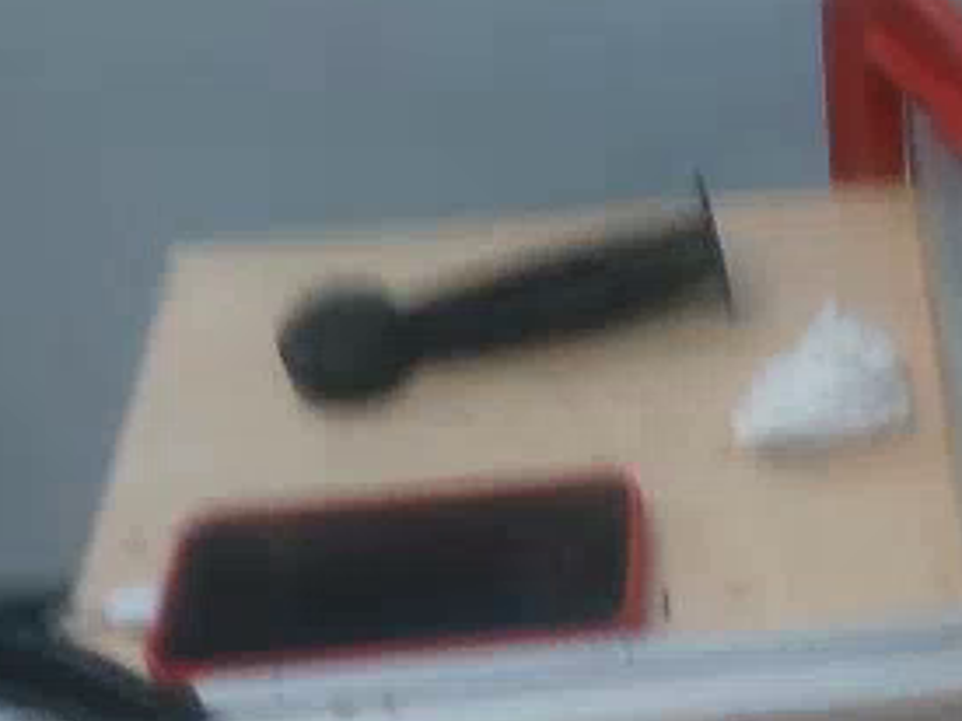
Operator: How wide must the gripper open to fit around the crumpled white tissue at (823, 383), in m? Leave out the unit.
Robot: 0.050
Operator: the depth at the red case at (404, 568), in m? Leave out the unit.
Robot: 0.635
Operator: Estimate the distance that separates the red clamp at (921, 57) and the red case at (404, 568). Give it in m. Leave out the unit.
Robot: 0.246
